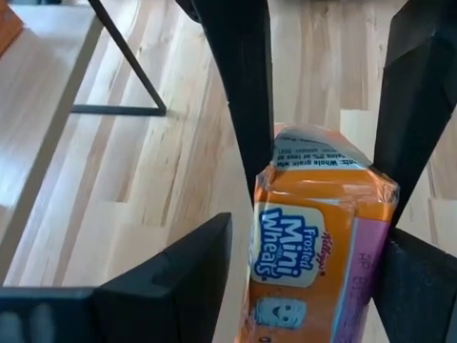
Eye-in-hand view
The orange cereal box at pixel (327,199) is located 33 mm from the end effector's fingertips.
